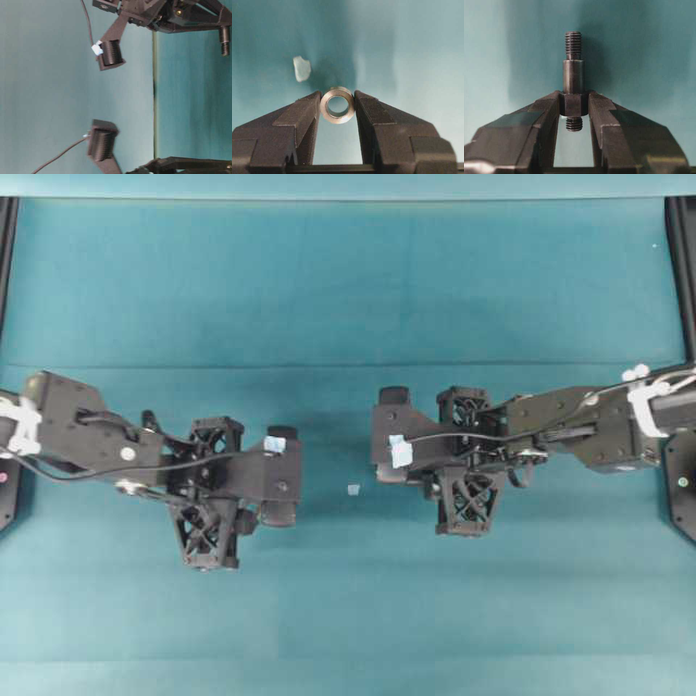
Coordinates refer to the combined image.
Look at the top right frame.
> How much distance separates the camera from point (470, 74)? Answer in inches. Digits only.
6.7
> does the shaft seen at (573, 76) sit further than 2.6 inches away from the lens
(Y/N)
Y.
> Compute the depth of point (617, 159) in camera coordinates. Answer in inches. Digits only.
3.1
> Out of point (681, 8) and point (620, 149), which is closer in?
point (620, 149)
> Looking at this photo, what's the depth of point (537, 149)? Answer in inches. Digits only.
3.4
